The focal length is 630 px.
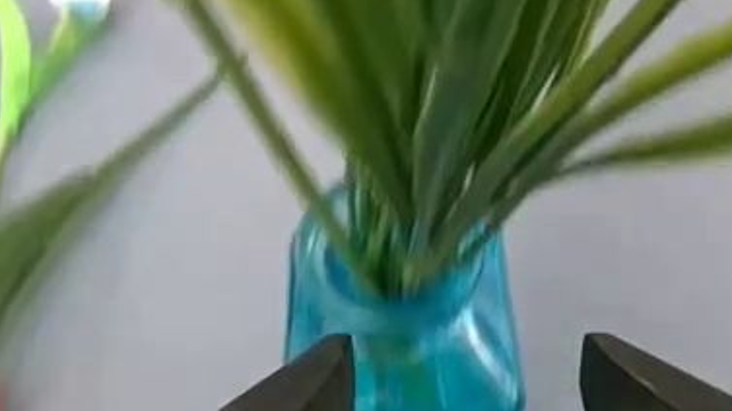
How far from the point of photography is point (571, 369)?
25.3 cm

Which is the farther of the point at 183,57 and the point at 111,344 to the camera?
the point at 183,57

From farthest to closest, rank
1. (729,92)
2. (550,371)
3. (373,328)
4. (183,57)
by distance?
1. (183,57)
2. (729,92)
3. (550,371)
4. (373,328)

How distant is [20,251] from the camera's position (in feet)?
1.011

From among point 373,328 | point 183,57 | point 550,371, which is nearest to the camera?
point 373,328

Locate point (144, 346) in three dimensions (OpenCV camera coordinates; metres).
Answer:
(-0.097, 0.062, 0.279)

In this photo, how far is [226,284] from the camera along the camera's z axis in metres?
0.296

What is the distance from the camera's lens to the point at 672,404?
0.238 feet

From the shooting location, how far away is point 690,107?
338mm

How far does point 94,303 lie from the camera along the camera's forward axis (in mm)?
295

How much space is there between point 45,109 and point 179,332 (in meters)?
0.178

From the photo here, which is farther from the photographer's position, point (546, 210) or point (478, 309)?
point (546, 210)

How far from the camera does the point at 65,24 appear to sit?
0.403 metres

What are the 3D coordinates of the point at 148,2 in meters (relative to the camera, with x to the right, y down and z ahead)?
(-0.141, -0.132, 0.433)

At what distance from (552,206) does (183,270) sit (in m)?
0.181

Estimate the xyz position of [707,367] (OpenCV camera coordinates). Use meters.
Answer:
(0.143, 0.067, 0.247)

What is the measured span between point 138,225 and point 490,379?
0.215 m

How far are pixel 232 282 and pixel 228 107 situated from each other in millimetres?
117

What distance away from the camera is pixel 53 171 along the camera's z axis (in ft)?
1.143

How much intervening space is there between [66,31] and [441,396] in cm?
34.6

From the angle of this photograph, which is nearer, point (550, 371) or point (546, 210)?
point (550, 371)

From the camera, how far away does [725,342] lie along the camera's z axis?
0.253m

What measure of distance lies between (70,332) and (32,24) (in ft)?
0.776
